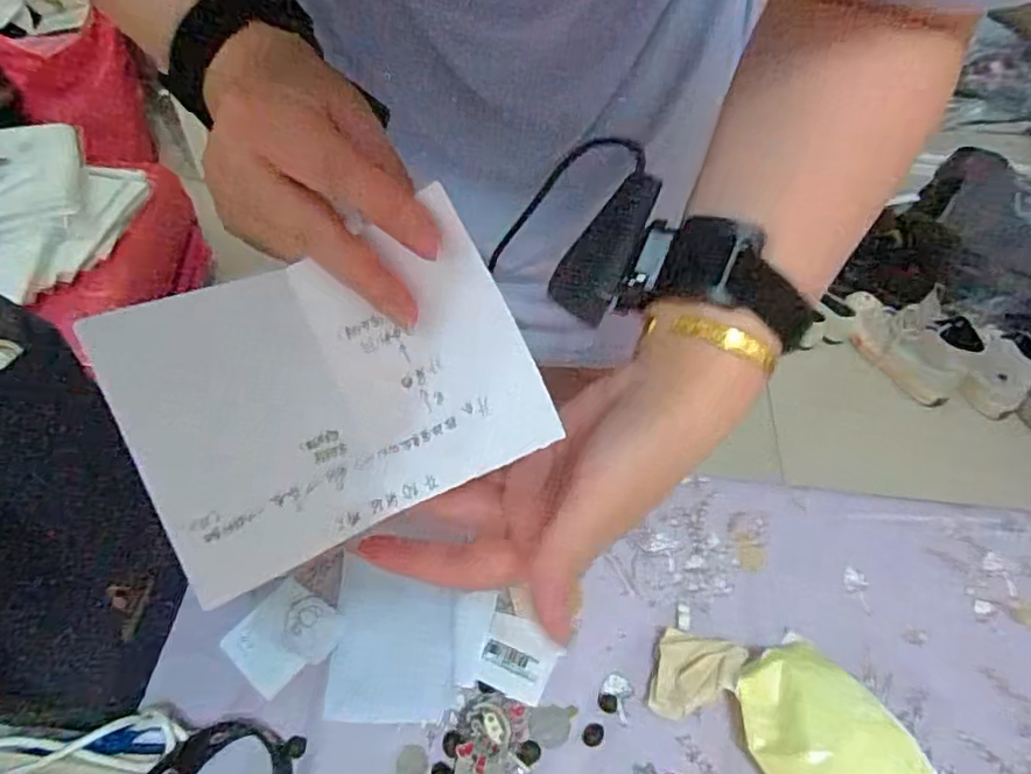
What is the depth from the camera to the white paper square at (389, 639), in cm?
42.8
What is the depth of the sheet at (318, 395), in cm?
23.6
